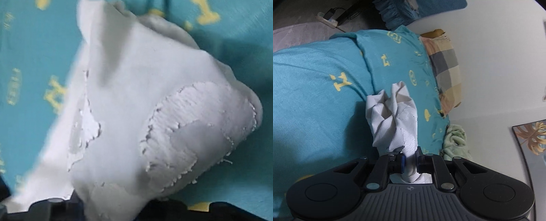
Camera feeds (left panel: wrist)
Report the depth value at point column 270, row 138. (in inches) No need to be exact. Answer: 6 inches
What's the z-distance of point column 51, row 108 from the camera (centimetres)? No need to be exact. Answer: 39 centimetres
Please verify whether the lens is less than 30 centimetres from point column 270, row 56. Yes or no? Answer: Yes
